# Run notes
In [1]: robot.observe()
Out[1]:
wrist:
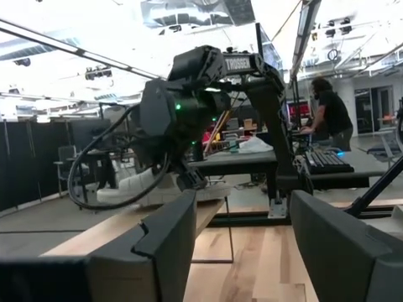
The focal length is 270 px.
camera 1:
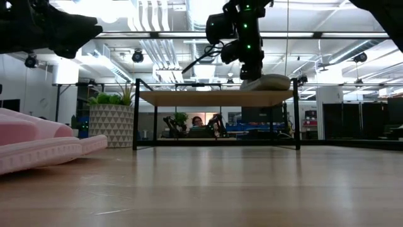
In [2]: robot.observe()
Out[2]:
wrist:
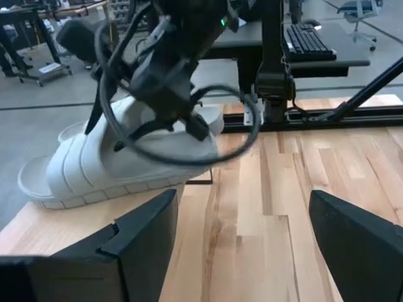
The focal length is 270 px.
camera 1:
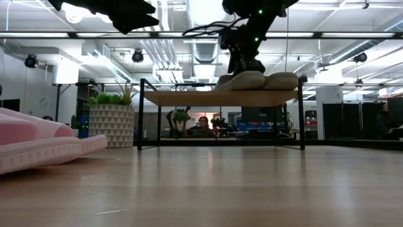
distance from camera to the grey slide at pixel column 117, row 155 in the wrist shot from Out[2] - 1 ft
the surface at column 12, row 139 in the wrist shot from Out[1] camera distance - 15 ft
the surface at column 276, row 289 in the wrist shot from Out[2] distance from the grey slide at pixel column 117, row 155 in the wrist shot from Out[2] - 1 ft
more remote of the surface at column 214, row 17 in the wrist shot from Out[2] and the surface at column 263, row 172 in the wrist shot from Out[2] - The surface at column 263, row 172 in the wrist shot from Out[2]
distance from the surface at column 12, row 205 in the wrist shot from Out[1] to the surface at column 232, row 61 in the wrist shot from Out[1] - 17 ft
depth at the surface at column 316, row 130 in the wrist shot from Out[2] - 2 ft
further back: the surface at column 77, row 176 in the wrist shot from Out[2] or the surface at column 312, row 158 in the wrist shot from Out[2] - The surface at column 312, row 158 in the wrist shot from Out[2]
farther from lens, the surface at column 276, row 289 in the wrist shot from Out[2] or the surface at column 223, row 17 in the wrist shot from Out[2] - The surface at column 276, row 289 in the wrist shot from Out[2]
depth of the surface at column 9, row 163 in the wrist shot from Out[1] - 15 ft
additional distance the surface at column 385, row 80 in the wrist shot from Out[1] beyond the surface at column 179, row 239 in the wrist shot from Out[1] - 15 ft
